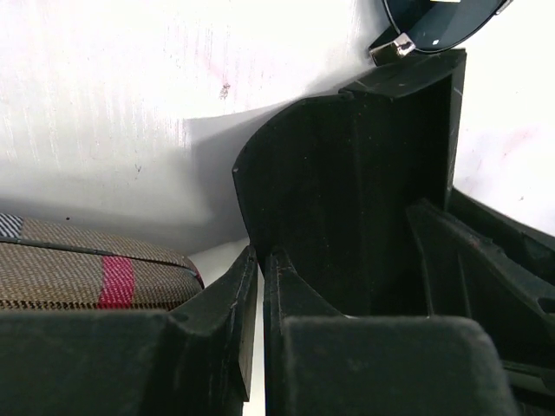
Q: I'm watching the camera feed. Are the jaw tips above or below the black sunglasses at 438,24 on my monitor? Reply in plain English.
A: The jaw tips appear below the black sunglasses at 438,24 in the picture.
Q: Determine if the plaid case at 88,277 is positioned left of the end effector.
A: Yes
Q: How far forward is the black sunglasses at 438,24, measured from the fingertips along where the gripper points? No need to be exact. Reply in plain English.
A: 6 cm or so.
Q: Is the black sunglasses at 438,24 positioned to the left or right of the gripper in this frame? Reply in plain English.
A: Hmm, right.
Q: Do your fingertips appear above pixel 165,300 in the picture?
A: Yes.
